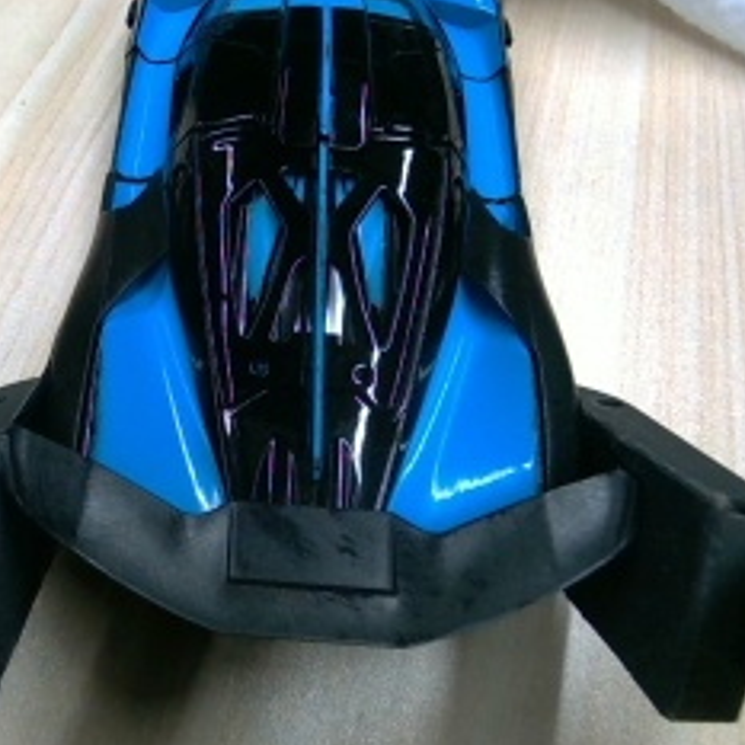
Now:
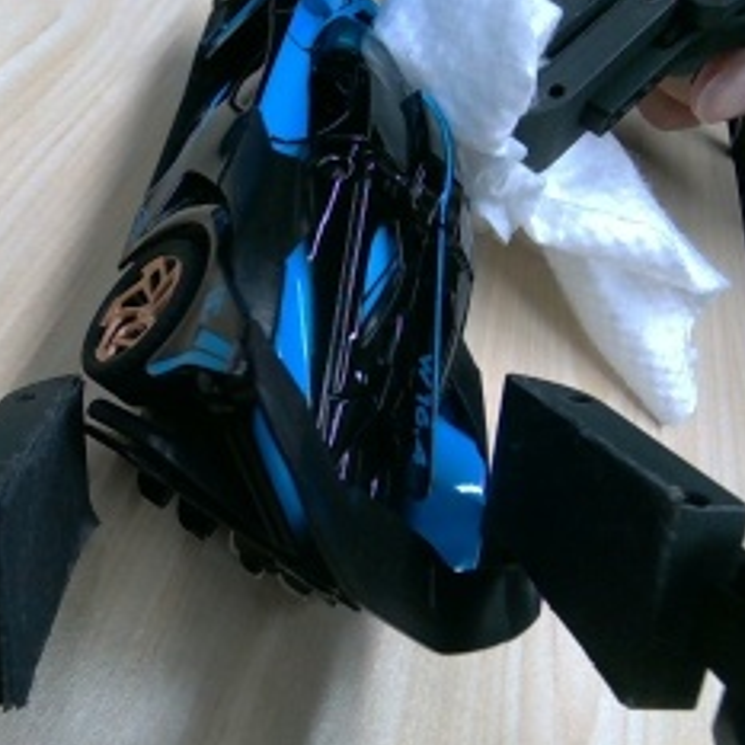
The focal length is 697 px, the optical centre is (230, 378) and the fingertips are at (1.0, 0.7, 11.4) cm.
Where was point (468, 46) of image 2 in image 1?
out of view
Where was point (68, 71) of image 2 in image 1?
[96, 57]
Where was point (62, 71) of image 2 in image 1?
[89, 60]
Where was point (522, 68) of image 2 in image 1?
out of view
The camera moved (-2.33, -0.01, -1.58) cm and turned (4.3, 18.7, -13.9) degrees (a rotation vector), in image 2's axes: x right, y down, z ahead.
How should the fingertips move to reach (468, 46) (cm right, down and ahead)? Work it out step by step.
In image 1: out of view, so can't triangulate
Depth ≈ 12.1 cm
Right of the camera = (x - centre x) · depth / focal length = (468 - 230) · 12.1 / 697 = 4.1 cm
Down from the camera = (y - centre y) · depth / focal length = (46 - 378) · 12.1 / 697 = -5.8 cm
From the fingertips = (right, down, depth) - fingertips = (4.1, -5.8, 12.1) - (1.0, 0.7, 11.4) = (3.1, -6.5, 0.7) cm
Would the fingertips close on that exact spot? no
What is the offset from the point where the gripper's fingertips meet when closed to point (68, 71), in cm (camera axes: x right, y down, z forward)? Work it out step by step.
In image 1: (96, 57)
Lens distortion: small
Without the rotation = (96, 57) rotated by (-4.3, -18.7, 13.9) degrees = (-67, 36)
Shift in x = -67 - 68 = -135 px
Pixels from centre = -67 - 230 = -297 px
Depth = (focal length · move right - pixels from centre · move ahead) / shift = (697 · (-2.33) - (-297) · (-1.58)) / (-135) = (-1624.01 - 469.26) / (-135) = -2093.27 / (-135) = 15.5 cm
Right of the camera = (x - centre x) · depth / focal length = (68 - 230) · 15.5 / 697 = -3.6 cm
Down from the camera = (y - centre y) · depth / focal length = (71 - 378) · 15.5 / 697 = -6.8 cm
From the fingertips = (right, down, depth) - fingertips = (-3.6, -6.8, 15.5) - (1.0, 0.7, 11.4) = (-4.6, -7.5, 4.1) cm
Would the fingertips close on that exact spot? no
